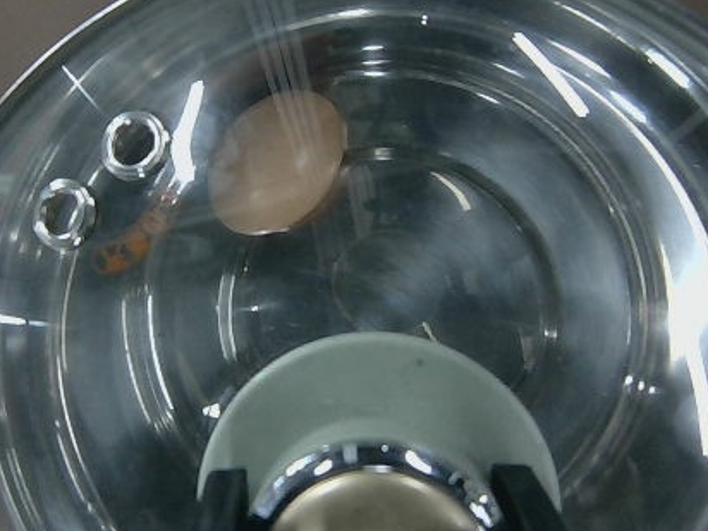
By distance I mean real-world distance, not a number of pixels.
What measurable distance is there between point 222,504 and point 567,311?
0.13 m

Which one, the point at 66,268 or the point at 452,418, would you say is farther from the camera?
the point at 66,268

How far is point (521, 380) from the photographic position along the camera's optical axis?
0.25 metres

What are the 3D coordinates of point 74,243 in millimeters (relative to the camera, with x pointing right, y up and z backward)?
(-78, 6, -218)

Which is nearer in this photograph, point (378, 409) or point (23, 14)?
point (378, 409)

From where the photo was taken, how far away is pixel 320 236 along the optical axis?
24.0cm

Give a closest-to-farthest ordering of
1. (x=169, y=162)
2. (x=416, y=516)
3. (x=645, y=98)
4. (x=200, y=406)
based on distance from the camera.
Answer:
(x=416, y=516), (x=645, y=98), (x=169, y=162), (x=200, y=406)

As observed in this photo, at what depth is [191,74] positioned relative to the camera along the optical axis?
20.7 cm

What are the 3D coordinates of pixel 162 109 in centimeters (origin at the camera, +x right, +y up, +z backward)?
(-5.2, 4.2, -21.0)

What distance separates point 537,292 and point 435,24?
0.09 meters

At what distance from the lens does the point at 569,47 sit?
195 mm

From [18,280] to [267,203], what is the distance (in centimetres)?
7.2

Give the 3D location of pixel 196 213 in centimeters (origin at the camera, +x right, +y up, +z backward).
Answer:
(-4.6, 1.5, -23.1)

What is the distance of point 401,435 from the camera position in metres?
0.15

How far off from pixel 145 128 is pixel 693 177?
141 millimetres

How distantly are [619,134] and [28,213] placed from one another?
15.6 centimetres

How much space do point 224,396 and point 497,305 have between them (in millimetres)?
89

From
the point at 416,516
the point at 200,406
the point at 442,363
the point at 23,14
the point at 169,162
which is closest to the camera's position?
the point at 416,516

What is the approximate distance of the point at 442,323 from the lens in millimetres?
251

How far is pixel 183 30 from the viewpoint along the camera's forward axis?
0.20m

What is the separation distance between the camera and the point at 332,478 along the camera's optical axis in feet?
0.46

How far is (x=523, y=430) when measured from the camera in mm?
163
